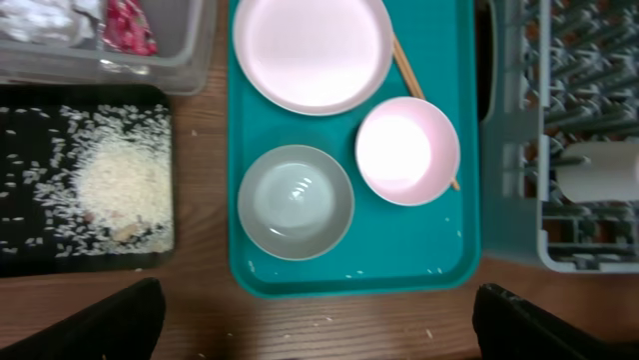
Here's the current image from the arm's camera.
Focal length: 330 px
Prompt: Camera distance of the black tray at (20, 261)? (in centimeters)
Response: 34.2 centimeters.

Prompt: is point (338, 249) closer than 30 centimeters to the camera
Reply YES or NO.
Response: NO.

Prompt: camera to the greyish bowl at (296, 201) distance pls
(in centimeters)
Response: 37.8 centimeters.

